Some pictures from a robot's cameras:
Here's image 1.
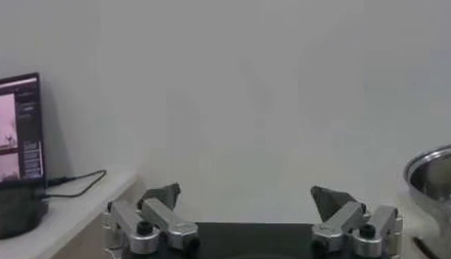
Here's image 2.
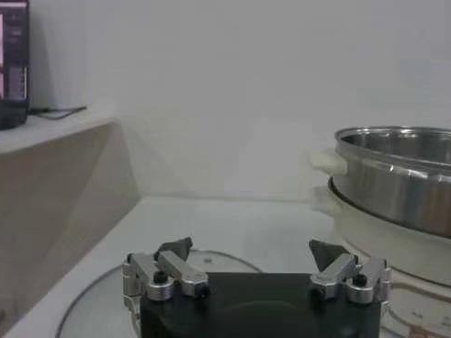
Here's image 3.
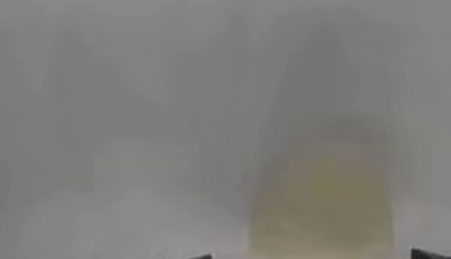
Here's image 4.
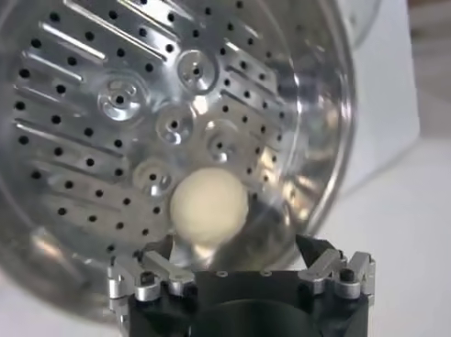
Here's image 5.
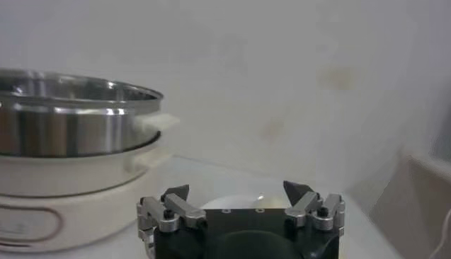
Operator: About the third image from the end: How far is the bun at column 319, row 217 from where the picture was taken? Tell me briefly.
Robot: Maybe 269 mm.
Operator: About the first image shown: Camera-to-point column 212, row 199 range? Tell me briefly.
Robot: Depth: 740 mm.
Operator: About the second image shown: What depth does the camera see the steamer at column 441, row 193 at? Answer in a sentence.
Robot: It's about 289 mm away.
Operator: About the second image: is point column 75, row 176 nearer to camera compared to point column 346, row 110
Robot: no
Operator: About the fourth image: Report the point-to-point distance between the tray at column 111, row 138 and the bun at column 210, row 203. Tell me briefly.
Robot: About 102 mm apart.
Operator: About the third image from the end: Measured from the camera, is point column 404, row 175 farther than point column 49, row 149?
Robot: yes
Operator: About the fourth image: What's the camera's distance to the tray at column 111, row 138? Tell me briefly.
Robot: Roughly 252 mm from the viewpoint.
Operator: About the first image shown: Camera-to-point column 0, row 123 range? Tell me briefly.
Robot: Maybe 737 mm.
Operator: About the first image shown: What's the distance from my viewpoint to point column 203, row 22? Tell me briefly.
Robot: 680 mm.
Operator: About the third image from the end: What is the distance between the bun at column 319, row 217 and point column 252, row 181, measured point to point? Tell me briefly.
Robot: approx 44 mm
